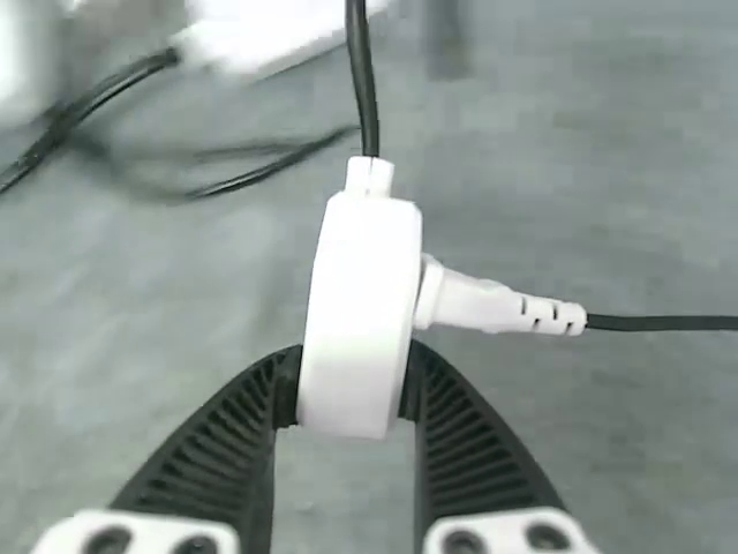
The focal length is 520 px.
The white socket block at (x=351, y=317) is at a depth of 4 inches.
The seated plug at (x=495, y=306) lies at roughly 5 inches from the camera.
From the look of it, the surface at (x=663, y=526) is 7 inches from the camera.
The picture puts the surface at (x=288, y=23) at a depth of 6 inches.
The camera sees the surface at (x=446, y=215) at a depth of 7 inches.
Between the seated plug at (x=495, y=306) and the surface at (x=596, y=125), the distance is 4 inches.
